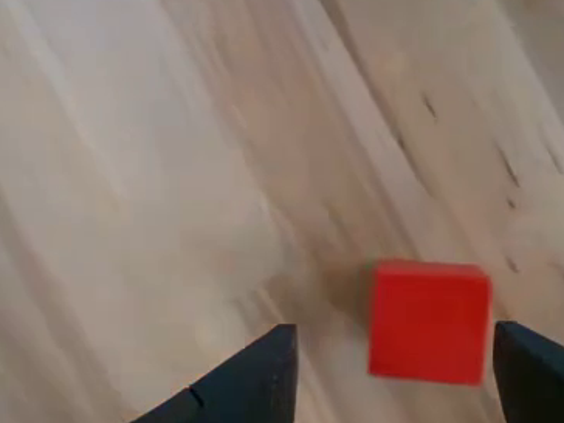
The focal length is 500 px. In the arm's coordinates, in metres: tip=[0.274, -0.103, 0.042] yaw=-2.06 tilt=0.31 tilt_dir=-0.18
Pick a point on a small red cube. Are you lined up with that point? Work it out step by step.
Small red cube: pixel (429, 321)
Where the gripper would land: (400, 322)
Error right in the image ≈ 0.008 m
Error up in the image ≈ 0.001 m
Image right, in the arm's axes = (cos(yaw), sin(yaw)) = (cos(-2.06), sin(-2.06)) = (-0.470, -0.883)
Image up, in the arm's axes = (-sin(yaw), cos(yaw)) = (0.883, -0.470)
Move = error right × image right + error up × image up = 0.008 × (-0.470, -0.883) + 0.001 × (0.883, -0.470) = (-0.003, -0.008) m
Goal = tip + move = (0.274, -0.103) + (-0.003, -0.008) = (0.271, -0.111) m
Distance to move = √((-0.003)² + (-0.008)²) = 0.009 m
Lined up (within 0.02 m)? 0.009 < 0.02, so yes
